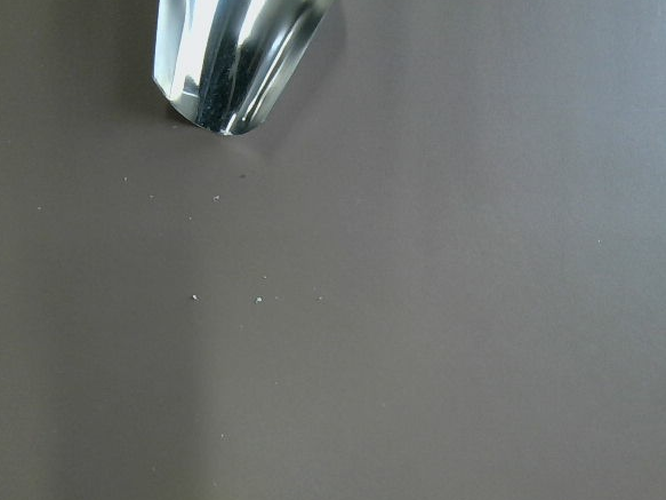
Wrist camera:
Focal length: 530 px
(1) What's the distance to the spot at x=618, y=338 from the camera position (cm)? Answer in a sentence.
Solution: Measured from the camera, the spot at x=618, y=338 is 34.2 centimetres away.
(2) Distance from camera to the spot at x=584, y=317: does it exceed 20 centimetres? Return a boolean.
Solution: True
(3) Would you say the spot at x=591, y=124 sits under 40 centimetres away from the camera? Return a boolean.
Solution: True
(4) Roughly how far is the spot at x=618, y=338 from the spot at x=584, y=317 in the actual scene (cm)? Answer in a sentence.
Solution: The Euclidean distance from the spot at x=618, y=338 to the spot at x=584, y=317 measures 2.7 centimetres.
